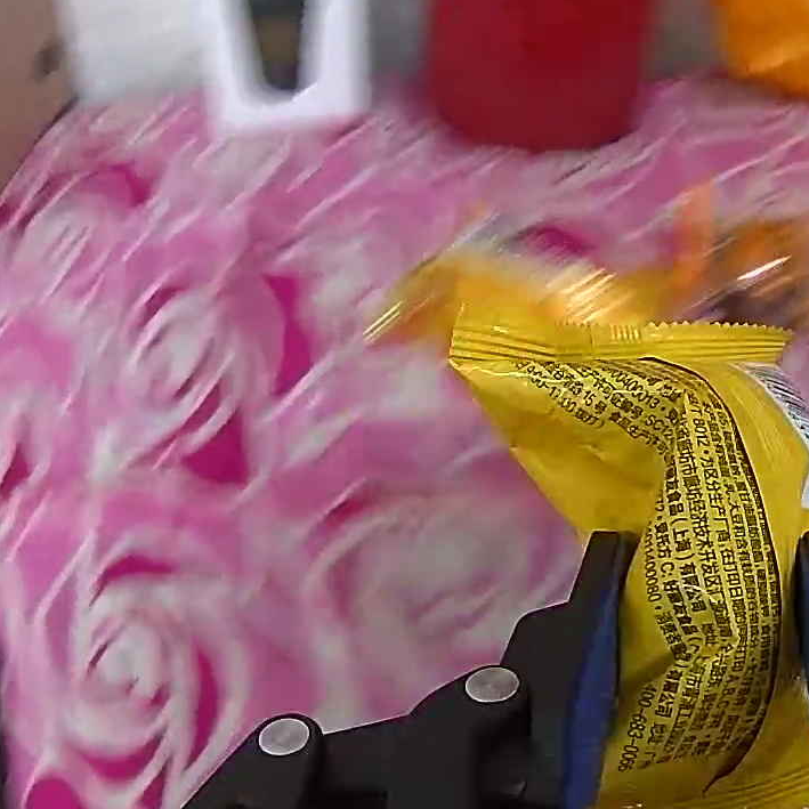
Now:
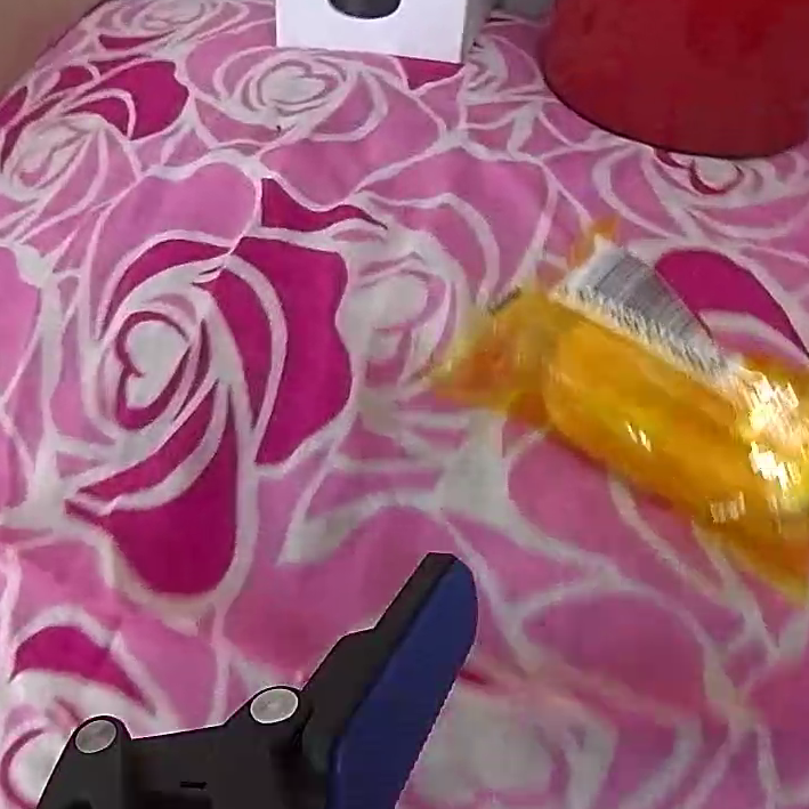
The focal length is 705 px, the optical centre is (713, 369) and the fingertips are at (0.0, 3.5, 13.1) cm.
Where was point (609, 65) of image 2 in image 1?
[478, 96]
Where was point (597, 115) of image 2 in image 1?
[478, 135]
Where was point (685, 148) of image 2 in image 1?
[546, 147]
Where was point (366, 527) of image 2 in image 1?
[348, 431]
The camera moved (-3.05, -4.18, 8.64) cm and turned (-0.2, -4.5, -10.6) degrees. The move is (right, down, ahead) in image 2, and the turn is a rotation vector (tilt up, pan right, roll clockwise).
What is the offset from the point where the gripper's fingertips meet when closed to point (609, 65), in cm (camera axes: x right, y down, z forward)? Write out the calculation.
Same point in image 1: (478, 96)
Lens distortion: too large to triangulate
Estimated depth: about 26.3 cm
Right of the camera: about -4.2 cm
Down from the camera: about -12.2 cm
From the fingertips = (right, down, depth) - fingertips = (-4.2, -12.2, 26.3) - (0.0, 3.5, 13.1) = (-4.2, -15.7, 13.2) cm
Would closing now pinch that exact spot? no
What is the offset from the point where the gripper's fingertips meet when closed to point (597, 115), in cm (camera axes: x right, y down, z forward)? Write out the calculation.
Same point in image 1: (478, 135)
Lens distortion: too large to triangulate
Estimated depth: about 27.8 cm
Right of the camera: about -4.8 cm
Down from the camera: about -10.6 cm
From the fingertips = (right, down, depth) - fingertips = (-4.8, -10.6, 27.8) - (0.0, 3.5, 13.1) = (-4.8, -14.1, 14.7) cm
Would closing now pinch that exact spot? no
